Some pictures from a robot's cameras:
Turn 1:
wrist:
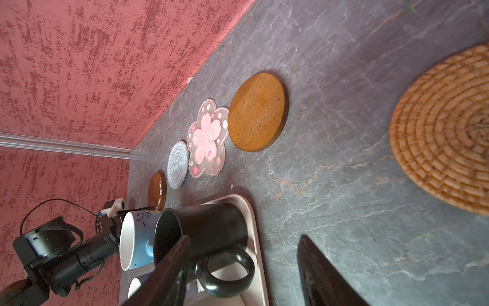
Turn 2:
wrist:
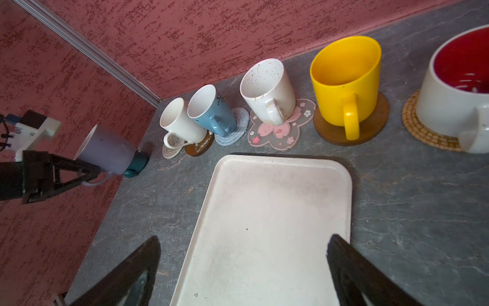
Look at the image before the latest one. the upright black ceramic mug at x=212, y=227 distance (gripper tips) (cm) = 12.2
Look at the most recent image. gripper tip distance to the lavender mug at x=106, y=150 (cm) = 39.0
